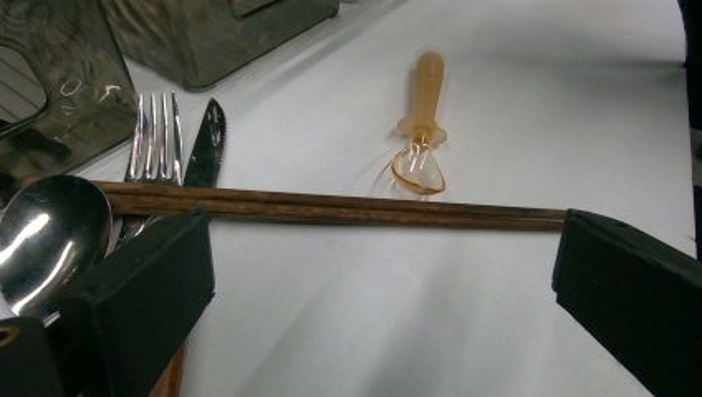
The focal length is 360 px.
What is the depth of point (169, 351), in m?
0.069
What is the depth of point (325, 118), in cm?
20.5
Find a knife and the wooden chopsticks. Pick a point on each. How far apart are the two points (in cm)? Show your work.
Knife: at (206, 149), depth: about 17.6 cm
Wooden chopsticks: at (331, 205), depth: about 15.7 cm
Difference across the image: about 6.8 cm
Depth difference = 17.6 - 15.7 = 1.9 cm
Straight-line distance = sqrt(difference across the image^2 + depth difference^2) = sqrt(6.8^2 + 1.9^2) = 7.1 cm
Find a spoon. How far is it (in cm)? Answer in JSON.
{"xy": [50, 230], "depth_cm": 12.5}
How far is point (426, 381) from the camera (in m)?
0.124
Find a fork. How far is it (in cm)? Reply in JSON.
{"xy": [156, 138], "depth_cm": 17.7}
